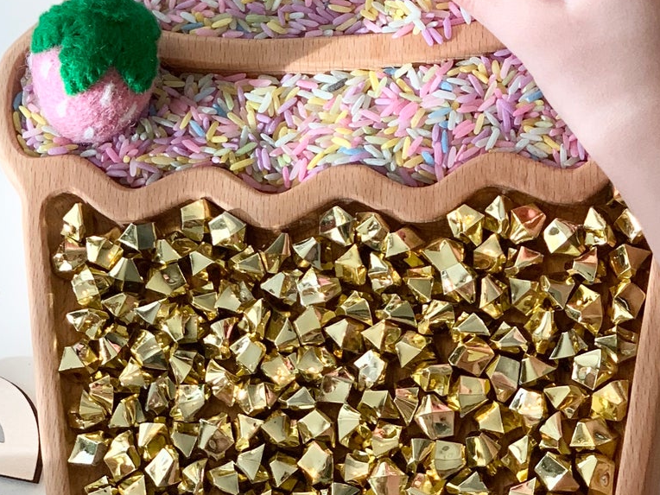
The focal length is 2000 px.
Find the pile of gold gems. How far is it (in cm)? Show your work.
Location: (348, 390)
Edge pixels: (68, 399), (628, 374)
Size in the image = √((628 − 68)² + (399 − 374)²) = 561 px
Real size ≈ 14.0 cm
Depth = focal length × real size / size in the image = 2000 × 14.0 / 561 = 49.9 cm
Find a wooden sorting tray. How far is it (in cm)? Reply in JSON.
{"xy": [308, 199], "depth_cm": 51.1}
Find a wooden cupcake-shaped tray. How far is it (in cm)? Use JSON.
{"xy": [326, 210], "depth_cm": 51.3}
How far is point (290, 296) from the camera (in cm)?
50.6
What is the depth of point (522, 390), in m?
0.493
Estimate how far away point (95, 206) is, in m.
0.521
